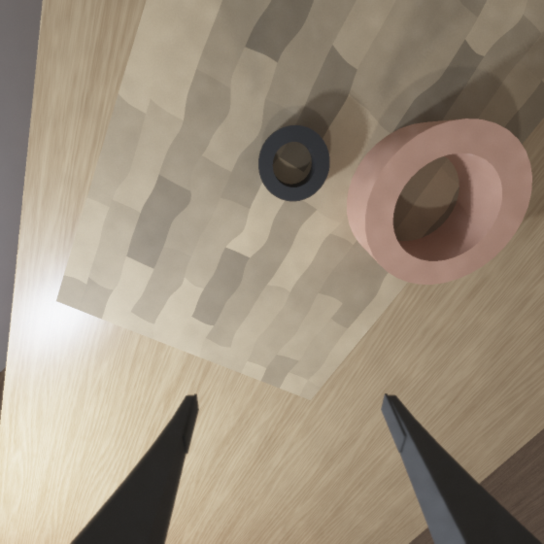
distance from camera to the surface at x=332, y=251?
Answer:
0.266 m
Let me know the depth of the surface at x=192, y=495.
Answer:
0.415 m
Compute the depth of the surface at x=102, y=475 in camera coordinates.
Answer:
0.389 m
